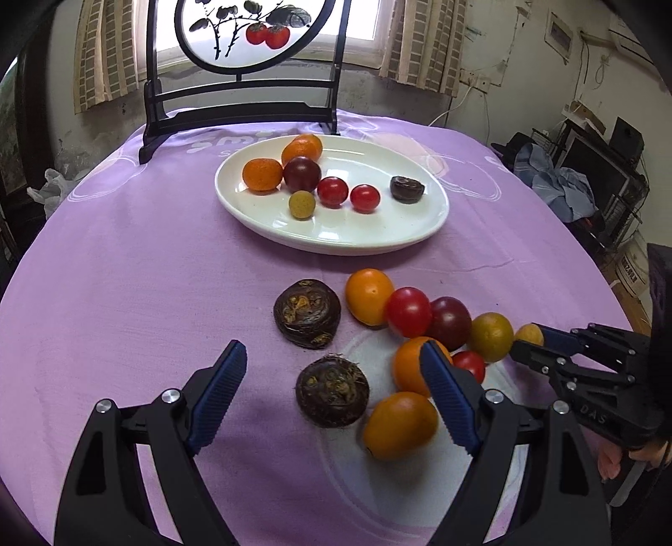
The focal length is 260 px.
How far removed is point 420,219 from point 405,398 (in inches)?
7.81

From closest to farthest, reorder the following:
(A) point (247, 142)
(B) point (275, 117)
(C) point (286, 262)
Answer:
(C) point (286, 262), (A) point (247, 142), (B) point (275, 117)

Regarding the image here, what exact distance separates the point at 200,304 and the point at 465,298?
0.723ft

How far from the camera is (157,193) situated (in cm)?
25.4

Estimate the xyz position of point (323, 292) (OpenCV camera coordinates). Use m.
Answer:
(-0.008, 0.013, 0.167)

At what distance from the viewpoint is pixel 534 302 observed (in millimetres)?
220

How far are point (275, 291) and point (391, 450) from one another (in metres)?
0.14

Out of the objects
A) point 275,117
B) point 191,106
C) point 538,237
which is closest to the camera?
point 538,237

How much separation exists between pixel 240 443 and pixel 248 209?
20.5 cm

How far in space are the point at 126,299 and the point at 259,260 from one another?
0.401ft

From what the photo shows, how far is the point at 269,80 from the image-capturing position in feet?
1.13

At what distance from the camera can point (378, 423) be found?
0.364ft

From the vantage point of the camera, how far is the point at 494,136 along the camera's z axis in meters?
1.05

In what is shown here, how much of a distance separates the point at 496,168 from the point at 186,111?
0.64 metres

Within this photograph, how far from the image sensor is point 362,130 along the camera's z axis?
460 mm

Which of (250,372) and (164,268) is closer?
(250,372)

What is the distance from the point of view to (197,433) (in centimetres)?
5.9

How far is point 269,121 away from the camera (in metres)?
0.40

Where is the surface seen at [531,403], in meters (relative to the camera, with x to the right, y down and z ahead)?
(0.158, 0.104, 0.144)

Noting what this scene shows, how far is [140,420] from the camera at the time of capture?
0.06 meters

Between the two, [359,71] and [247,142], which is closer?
[247,142]

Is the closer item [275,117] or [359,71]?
[275,117]

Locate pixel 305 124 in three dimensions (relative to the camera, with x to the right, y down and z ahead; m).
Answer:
(-0.059, -0.293, 0.447)
